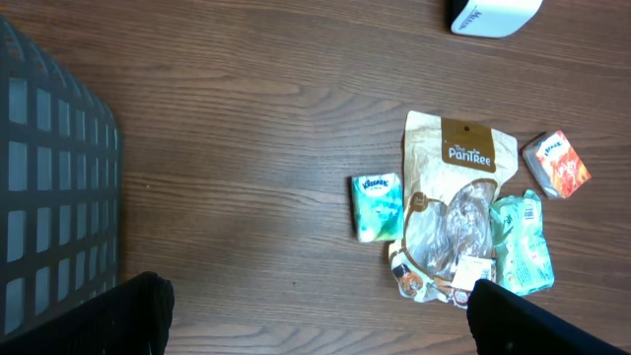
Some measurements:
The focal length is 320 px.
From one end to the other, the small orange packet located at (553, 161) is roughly 3.2 inches.
